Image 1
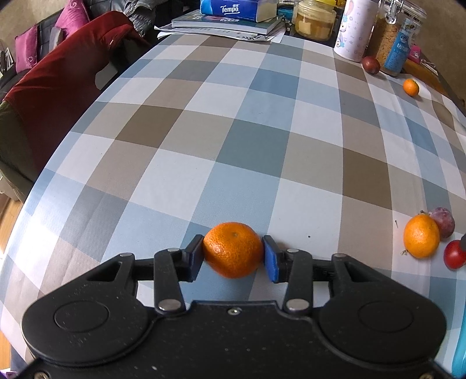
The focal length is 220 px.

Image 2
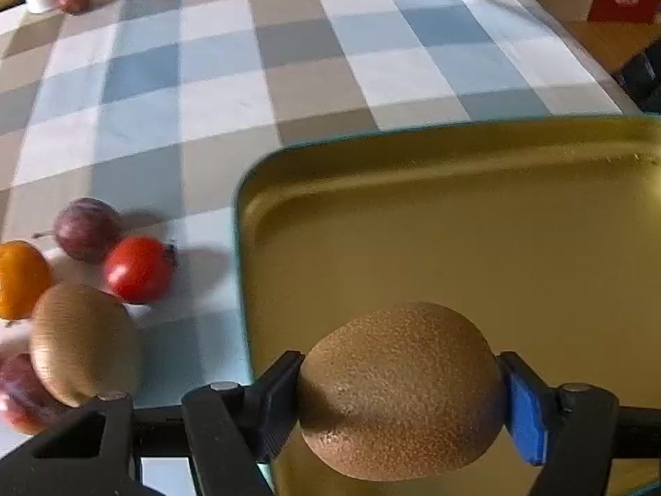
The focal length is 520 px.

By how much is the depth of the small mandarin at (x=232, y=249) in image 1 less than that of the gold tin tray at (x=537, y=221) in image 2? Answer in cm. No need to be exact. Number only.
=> 16
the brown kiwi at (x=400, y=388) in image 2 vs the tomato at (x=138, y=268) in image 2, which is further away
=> tomato
